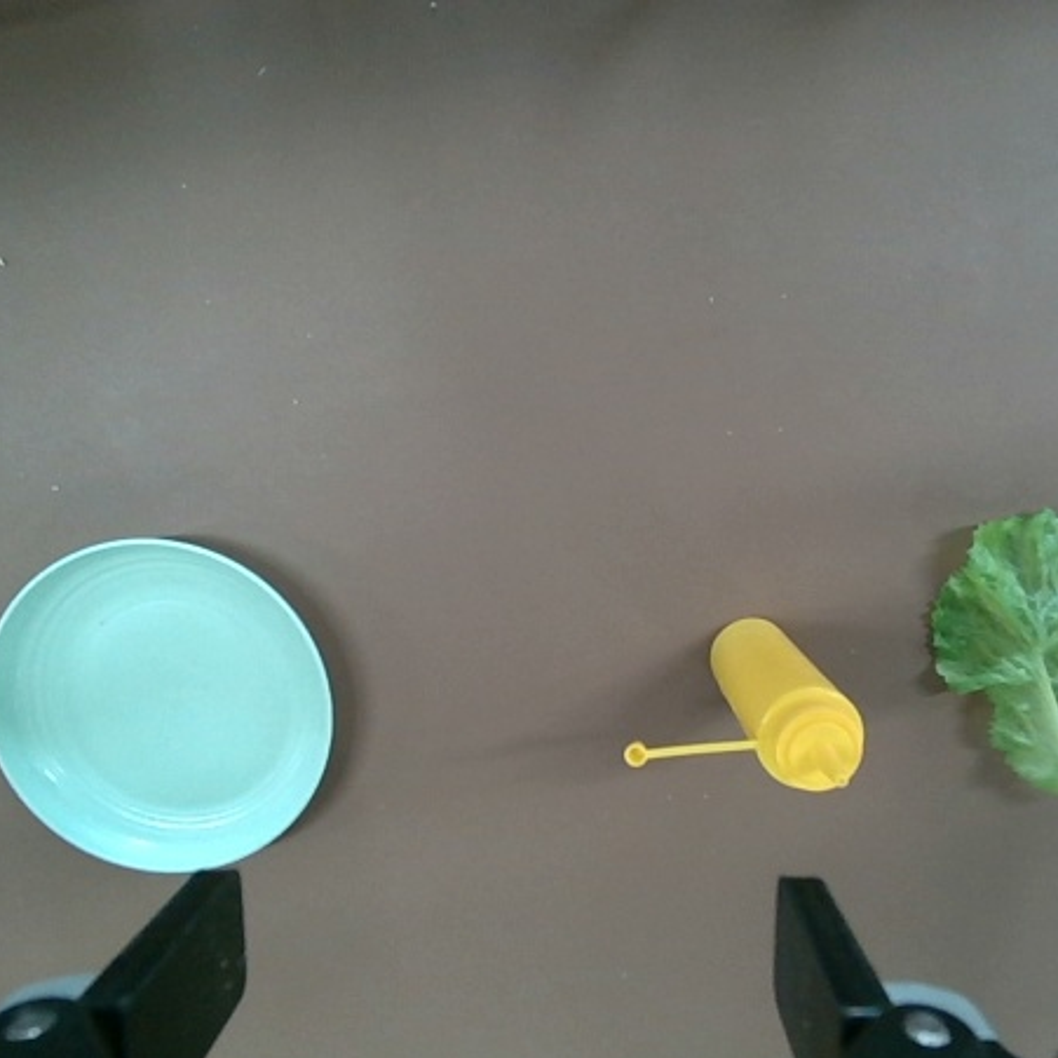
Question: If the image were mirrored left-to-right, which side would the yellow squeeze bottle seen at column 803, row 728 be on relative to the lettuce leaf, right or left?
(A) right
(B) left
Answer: (A)

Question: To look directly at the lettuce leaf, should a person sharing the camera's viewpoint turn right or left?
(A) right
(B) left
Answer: (A)

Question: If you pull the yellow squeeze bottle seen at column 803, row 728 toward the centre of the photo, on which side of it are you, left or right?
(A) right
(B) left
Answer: (B)

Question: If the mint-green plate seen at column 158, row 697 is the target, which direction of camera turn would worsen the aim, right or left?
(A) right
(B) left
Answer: (A)

